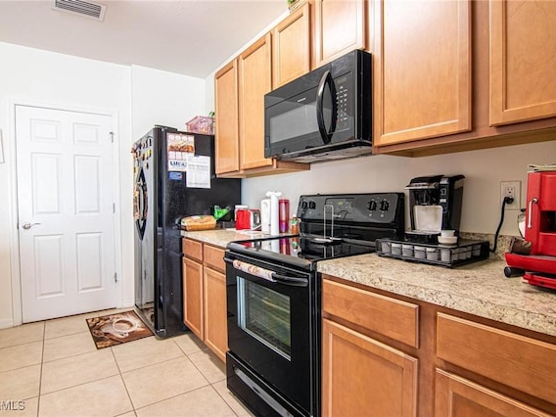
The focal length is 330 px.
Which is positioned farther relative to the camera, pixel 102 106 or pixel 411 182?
pixel 102 106

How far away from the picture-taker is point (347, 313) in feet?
3.86

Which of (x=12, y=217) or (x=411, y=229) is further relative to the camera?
(x=12, y=217)

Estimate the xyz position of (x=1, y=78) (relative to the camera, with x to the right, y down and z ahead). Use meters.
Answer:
(-2.44, -1.14, 2.84)

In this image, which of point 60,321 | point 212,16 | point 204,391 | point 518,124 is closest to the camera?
point 518,124

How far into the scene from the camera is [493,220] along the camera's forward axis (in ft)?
4.52

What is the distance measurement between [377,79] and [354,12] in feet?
1.15

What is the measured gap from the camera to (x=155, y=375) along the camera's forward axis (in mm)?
2110

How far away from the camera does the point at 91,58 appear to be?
10.4 ft

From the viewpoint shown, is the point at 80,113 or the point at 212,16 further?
the point at 80,113

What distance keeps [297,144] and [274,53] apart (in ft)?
2.25

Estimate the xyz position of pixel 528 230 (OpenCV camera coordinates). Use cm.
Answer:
(74, 7, 100)

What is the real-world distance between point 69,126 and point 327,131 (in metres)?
2.78

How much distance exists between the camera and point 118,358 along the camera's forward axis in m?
2.33

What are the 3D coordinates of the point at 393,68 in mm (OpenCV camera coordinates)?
(477, -583, 1377)

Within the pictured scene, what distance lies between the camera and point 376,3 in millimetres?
1428

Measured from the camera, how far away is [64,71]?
310 cm

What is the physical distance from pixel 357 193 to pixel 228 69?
145 centimetres

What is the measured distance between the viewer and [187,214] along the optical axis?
2.69 meters

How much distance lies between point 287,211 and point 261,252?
841mm

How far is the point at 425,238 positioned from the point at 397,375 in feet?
1.84

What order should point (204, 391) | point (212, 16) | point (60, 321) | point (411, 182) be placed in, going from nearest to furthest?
1. point (411, 182)
2. point (204, 391)
3. point (212, 16)
4. point (60, 321)

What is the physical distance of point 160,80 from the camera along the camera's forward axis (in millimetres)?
3494
